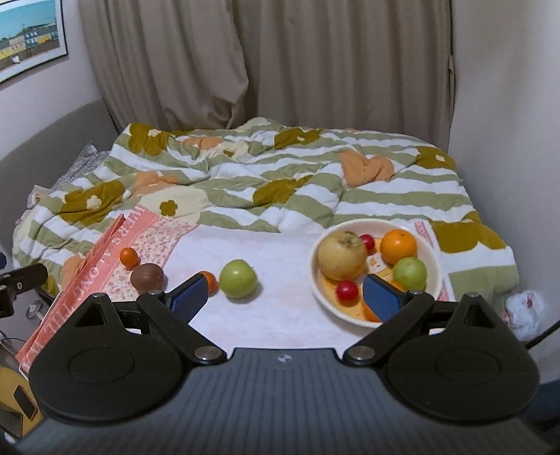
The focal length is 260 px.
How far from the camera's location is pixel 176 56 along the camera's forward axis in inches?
45.46

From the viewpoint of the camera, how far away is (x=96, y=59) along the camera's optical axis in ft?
3.781

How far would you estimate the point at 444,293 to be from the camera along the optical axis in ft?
1.056

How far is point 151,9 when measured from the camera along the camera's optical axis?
96.9cm

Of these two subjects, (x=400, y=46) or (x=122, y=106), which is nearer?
(x=400, y=46)

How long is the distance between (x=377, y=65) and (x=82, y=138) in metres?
1.754

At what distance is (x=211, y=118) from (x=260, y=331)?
1.368m

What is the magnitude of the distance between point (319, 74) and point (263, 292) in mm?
1256

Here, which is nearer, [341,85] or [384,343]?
[384,343]

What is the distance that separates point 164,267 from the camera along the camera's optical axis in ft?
1.393

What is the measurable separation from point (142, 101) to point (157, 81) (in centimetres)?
22.3

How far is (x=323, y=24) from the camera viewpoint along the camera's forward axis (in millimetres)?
1066

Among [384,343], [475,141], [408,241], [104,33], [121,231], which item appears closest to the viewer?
[384,343]

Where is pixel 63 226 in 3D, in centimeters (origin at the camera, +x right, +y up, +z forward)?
(-89.0, -4.7, 77.7)

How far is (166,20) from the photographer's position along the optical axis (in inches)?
40.23

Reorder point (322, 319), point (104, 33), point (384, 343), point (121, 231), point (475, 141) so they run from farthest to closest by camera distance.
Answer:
point (104, 33) → point (475, 141) → point (121, 231) → point (322, 319) → point (384, 343)

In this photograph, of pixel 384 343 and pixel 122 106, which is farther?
pixel 122 106

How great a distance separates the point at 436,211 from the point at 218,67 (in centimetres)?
121.0

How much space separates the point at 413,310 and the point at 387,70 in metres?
1.426

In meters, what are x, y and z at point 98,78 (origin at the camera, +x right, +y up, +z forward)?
(-1.244, 0.916, 1.241)

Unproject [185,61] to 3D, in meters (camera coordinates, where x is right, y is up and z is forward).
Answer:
(-0.535, 0.841, 1.179)

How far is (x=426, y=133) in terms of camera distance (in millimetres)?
1318

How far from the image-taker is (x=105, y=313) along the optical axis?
0.222 ft
